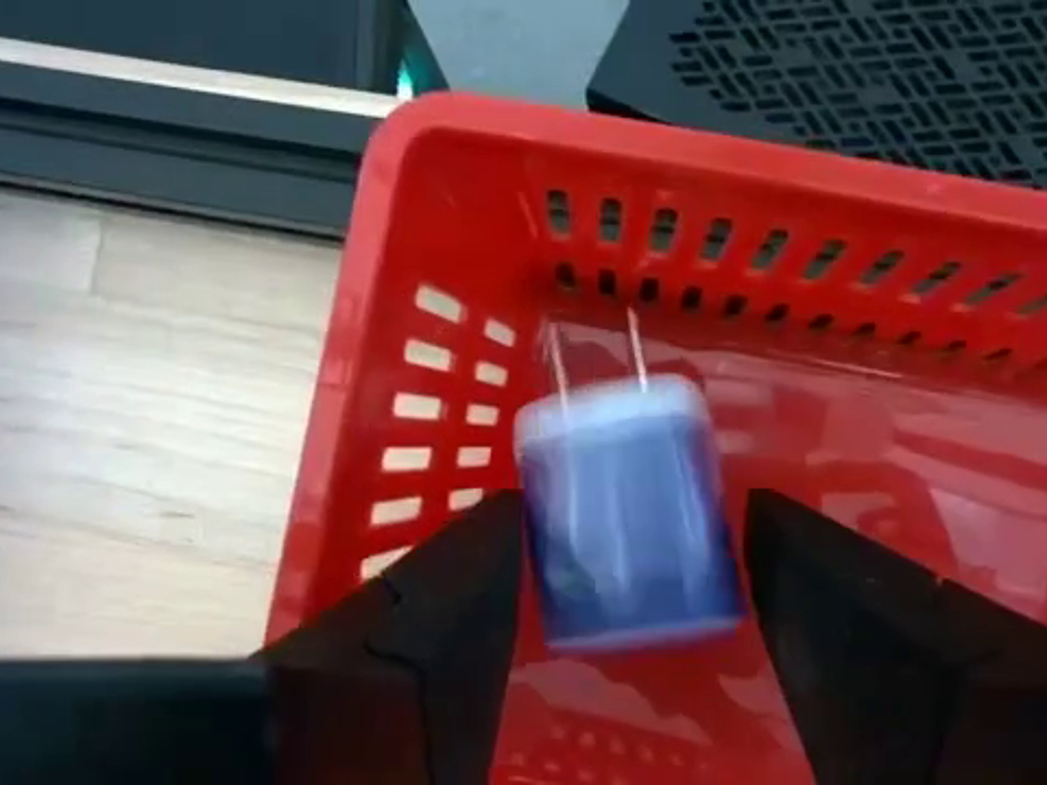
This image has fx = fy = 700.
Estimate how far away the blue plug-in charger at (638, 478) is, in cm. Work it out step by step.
Actual size ≈ 2.8 cm
Opposite edges: (527, 498), (719, 465)
Size in the image = √((719 − 527)² + (498 − 465)²) = 195 px
Distance = focal length × actual size ÷ size in the image = 700 × 2.8 ÷ 195 = 10.1 cm
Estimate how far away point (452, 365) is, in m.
0.104
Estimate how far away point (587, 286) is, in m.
0.121
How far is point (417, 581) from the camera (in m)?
0.073
